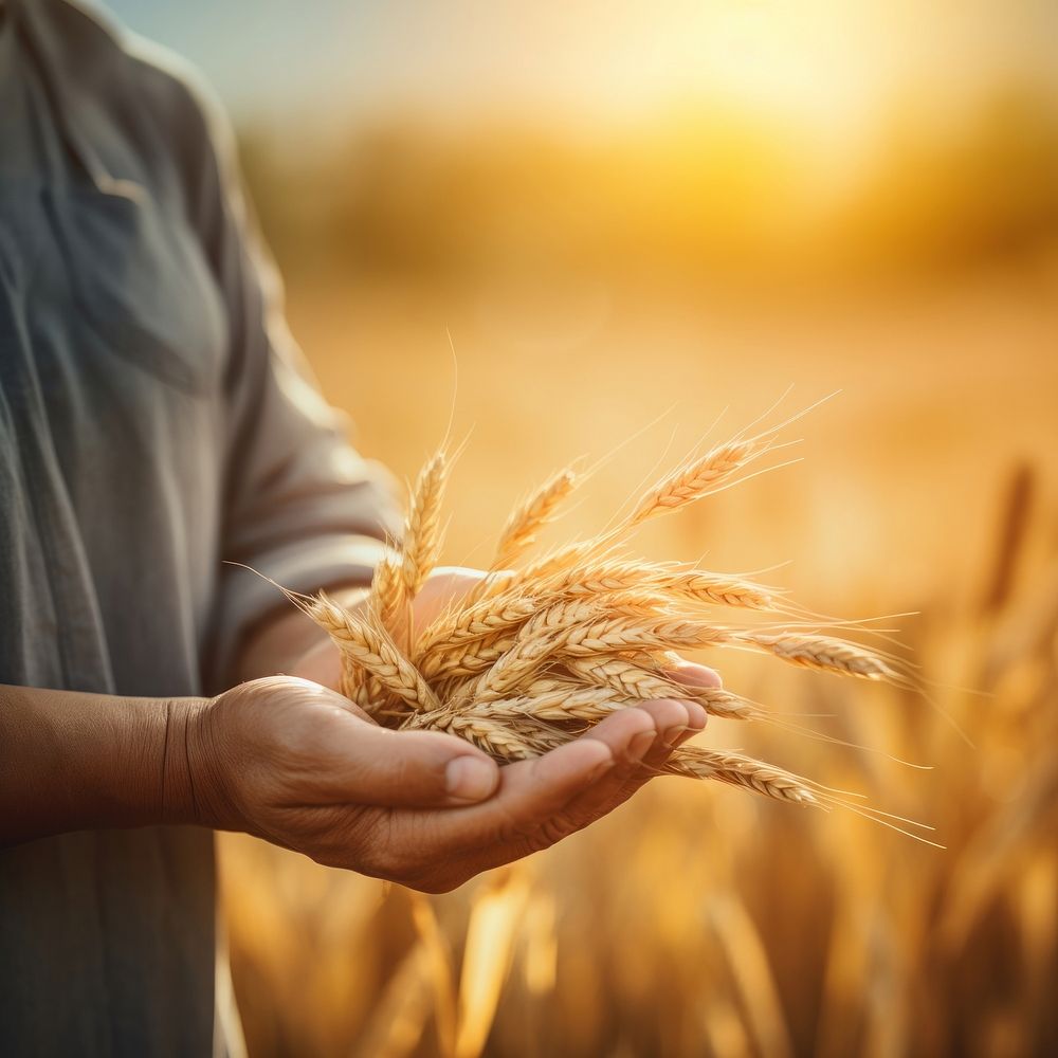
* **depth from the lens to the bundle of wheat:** 41.8 cm.
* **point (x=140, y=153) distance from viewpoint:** 59.7 cm.
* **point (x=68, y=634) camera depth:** 48.8 cm.
